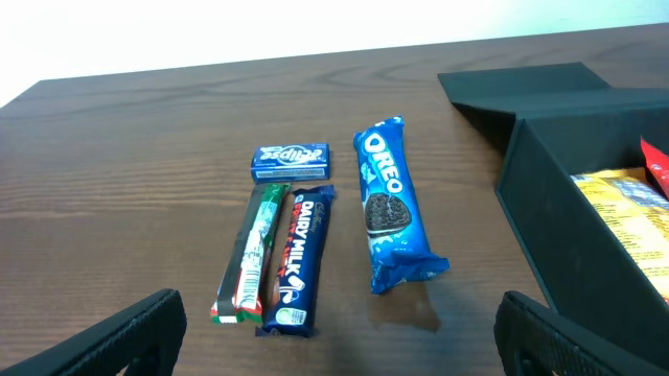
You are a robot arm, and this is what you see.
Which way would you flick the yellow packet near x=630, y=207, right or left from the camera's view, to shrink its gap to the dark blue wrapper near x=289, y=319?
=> left
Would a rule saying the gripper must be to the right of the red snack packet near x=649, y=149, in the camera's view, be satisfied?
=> no
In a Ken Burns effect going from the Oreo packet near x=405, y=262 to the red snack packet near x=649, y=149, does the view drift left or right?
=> right
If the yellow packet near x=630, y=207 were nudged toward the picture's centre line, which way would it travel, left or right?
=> left
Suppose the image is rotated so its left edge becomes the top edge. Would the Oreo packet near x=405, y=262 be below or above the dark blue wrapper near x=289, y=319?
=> below
